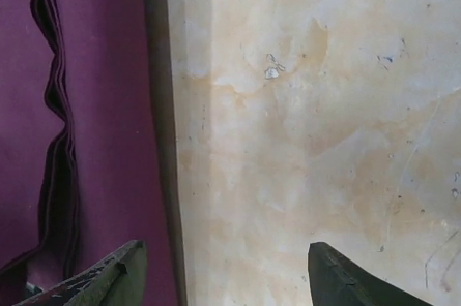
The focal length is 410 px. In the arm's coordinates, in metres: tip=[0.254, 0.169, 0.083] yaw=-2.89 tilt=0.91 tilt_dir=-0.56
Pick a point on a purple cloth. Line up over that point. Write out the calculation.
Purple cloth: at (64, 181)
Where the gripper would land: (324, 202)
Error right in the image ≈ -0.154 m
Error up in the image ≈ -0.006 m (measured in the arm's xy plane; from this camera angle, the point appears above the landing spot)
Image right, in the arm's axes = (cos(yaw), sin(yaw)) = (cos(-2.89), sin(-2.89)) = (-0.969, -0.249)
Image up, in the arm's axes = (-sin(yaw), cos(yaw)) = (0.249, -0.969)
Move = error right × image right + error up × image up = -0.154 × (-0.969, -0.249) + (-0.006) × (0.249, -0.969) = (0.148, 0.044) m
Target = tip + move = (0.254, 0.169) + (0.148, 0.044) = (0.402, 0.213) m
Length of the move = √(0.148² + 0.044²) = 0.154 m
Lined up to begin with (within 0.02 m)? 0.154 ≥ 0.02, so no
